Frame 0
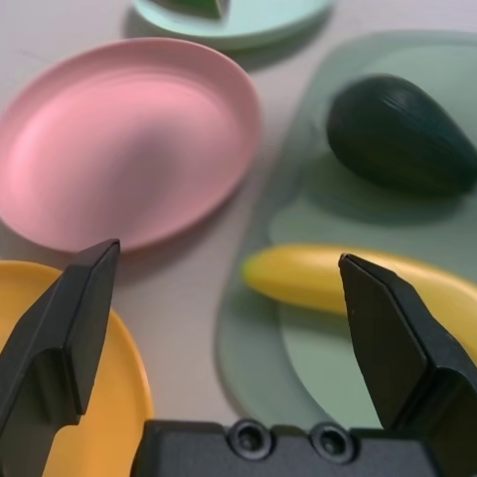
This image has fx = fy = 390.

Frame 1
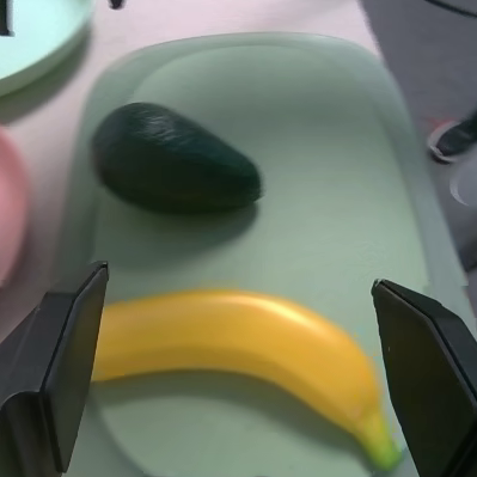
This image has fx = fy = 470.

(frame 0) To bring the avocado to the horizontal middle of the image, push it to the left.
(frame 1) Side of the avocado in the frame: left.
